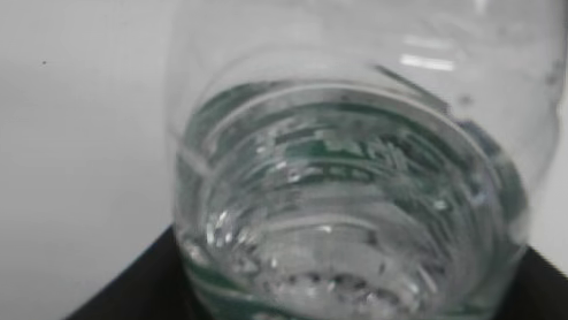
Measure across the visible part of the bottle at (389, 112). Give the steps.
Actual size ≈ 18.5 cm
Edges: (168, 112), (555, 112)
Size in the image = 555 - 168 = 387 px
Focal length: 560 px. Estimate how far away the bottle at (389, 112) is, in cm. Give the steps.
Distance = focal length × actual size / size in the image = 560 × 18.5 / 387 = 26.8 cm
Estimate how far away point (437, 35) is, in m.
0.34
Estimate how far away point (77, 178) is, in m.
0.21
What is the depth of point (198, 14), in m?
0.33
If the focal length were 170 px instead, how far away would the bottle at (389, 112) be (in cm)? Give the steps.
Distance = focal length × actual size / size in the image = 170 × 18.5 / 387 = 8.1 cm
